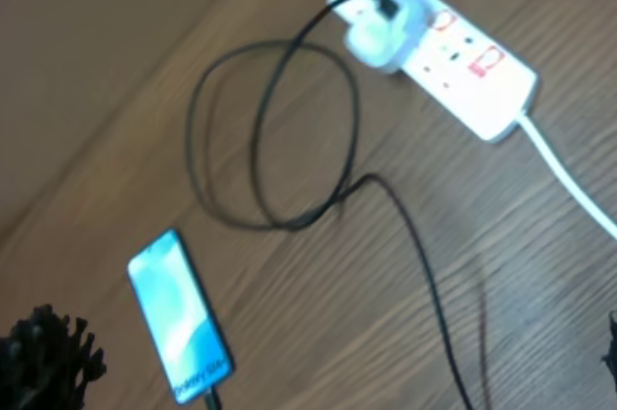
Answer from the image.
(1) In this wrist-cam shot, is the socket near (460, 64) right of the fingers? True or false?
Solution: True.
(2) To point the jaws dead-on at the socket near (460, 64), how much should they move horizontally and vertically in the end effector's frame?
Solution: Right by 7.9 centimeters / down by 5.3 centimeters.
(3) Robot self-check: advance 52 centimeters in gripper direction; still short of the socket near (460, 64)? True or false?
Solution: False.
